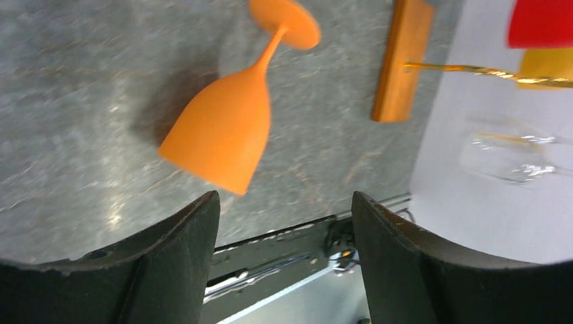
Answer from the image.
What's the left-right separation from the fingertips to the stem at (x=261, y=63) in cm? Answer in JSON. Count right as positive.
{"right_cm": -2.3}
How far should the end effector advance along its axis to be level with the stem at (x=261, y=63) in cm? Answer in JSON.
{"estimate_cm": 15.6}
